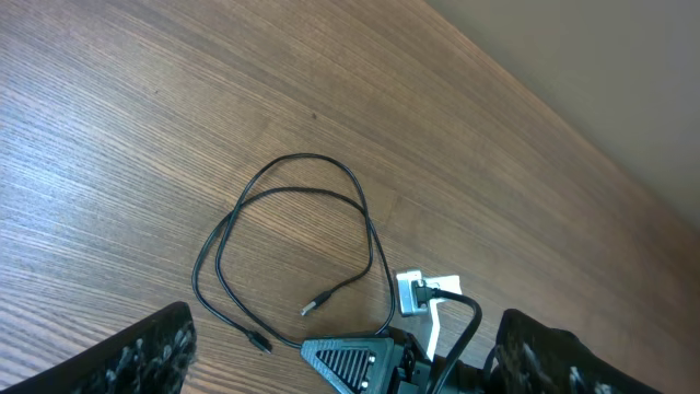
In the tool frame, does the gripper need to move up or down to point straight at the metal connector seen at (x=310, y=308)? Down
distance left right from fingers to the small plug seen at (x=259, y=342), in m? Left by 0.076 m
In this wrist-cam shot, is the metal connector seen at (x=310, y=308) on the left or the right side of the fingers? Left
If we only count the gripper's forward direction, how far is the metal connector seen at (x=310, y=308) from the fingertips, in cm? 18.1 cm
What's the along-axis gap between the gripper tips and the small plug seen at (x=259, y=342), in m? 0.143 m
